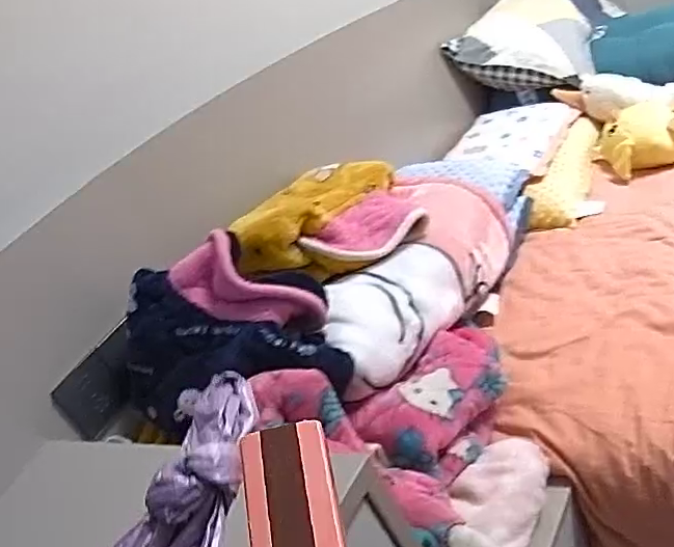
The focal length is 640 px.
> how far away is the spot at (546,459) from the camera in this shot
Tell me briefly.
The spot at (546,459) appears at a camera distance of 71.7 cm.
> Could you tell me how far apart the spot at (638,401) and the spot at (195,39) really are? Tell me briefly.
As the crow flies, the spot at (638,401) to the spot at (195,39) is 87.1 cm.
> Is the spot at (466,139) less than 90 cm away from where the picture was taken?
no
